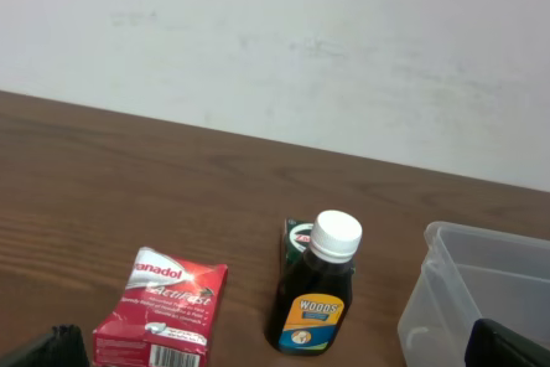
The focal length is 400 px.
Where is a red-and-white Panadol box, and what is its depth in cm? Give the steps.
Position in the image: (152, 336)
Endpoints: (117, 305), (212, 325)
Apparent size = √((212 - 117)² + (325 - 305)²) = 97 px
Real size ≈ 6.2 cm
Distance from the camera = focal length × real size / apparent size = 400 × 6.2 / 97 = 25.6 cm
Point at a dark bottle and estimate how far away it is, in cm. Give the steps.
Position in the image: (315, 287)
Endpoints: (288, 270), (350, 300)
Apparent size = √((350 - 288)² + (300 - 270)²) = 69 px
Real size ≈ 4.6 cm
Distance from the camera = focal length × real size / apparent size = 400 × 4.6 / 69 = 26.7 cm
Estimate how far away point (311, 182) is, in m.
0.527
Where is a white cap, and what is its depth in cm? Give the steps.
Position in the image: (336, 232)
Endpoints: (327, 261), (343, 213)
Apparent size = √((343 - 327)² + (261 - 213)²) = 51 px
Real size ≈ 3.2 cm
Distance from the camera = focal length × real size / apparent size = 400 × 3.2 / 51 = 25.1 cm
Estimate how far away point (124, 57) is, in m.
0.545
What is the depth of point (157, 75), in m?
0.559
